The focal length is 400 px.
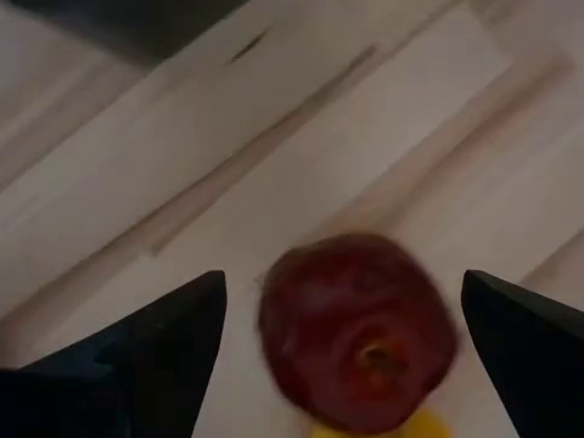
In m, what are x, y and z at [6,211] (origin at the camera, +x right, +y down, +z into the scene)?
(-0.142, -0.004, 0.203)

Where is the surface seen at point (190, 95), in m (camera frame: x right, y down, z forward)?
(-0.050, -0.061, 0.198)

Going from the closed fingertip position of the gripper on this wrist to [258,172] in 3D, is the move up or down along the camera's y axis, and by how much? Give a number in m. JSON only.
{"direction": "up", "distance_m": 0.044}

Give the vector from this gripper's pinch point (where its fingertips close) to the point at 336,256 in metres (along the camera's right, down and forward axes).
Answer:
(0.000, -0.007, 0.029)

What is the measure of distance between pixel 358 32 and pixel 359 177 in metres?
0.07

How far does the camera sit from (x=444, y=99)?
7.81 inches

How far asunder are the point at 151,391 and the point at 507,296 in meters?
0.07

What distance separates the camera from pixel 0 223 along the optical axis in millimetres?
203

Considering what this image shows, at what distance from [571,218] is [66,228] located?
26.4 centimetres

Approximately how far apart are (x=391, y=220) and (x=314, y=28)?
0.10m

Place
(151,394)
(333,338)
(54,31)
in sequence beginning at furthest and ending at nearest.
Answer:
(54,31), (333,338), (151,394)

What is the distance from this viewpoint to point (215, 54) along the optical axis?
0.644ft

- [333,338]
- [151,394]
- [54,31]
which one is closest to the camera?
[151,394]

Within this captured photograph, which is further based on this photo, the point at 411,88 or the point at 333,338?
the point at 411,88

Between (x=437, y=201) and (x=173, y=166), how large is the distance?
0.14 m

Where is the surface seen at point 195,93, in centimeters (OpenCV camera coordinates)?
(-4.8, -6.2, 19.8)

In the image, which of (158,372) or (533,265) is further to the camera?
(533,265)

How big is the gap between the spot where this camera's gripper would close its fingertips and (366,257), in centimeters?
3.0

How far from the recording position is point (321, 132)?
200 mm

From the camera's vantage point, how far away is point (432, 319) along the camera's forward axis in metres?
0.13

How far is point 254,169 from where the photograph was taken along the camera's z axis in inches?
7.92

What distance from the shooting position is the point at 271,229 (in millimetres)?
204

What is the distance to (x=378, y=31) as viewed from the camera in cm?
19.5

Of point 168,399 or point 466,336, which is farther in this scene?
point 466,336

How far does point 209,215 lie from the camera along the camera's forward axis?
0.20 metres

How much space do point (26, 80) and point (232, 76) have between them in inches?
3.92

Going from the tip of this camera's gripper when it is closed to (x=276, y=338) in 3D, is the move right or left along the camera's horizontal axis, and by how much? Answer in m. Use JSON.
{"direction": "left", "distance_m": 0.021}
